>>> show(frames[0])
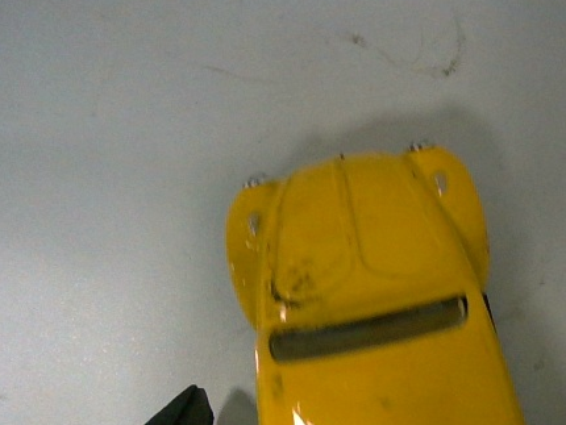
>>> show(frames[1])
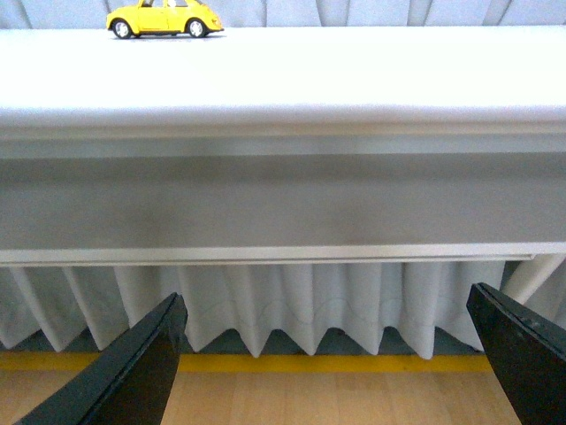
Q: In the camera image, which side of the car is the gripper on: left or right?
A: Right.
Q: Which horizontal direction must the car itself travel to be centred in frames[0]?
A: Left.
